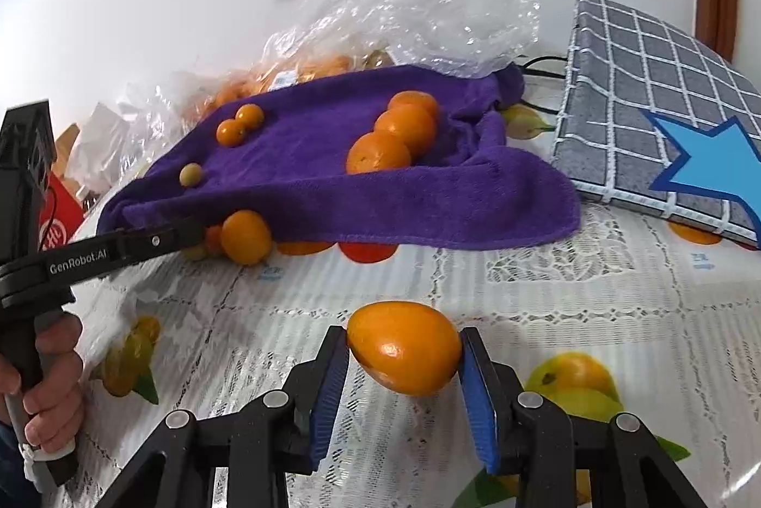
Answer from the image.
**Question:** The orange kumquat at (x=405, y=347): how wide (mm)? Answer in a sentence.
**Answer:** For the orange kumquat at (x=405, y=347), the width is 38mm.

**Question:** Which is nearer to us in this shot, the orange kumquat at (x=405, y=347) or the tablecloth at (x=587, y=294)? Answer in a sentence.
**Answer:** Of the orange kumquat at (x=405, y=347) and the tablecloth at (x=587, y=294), the lower depth value goes to the orange kumquat.

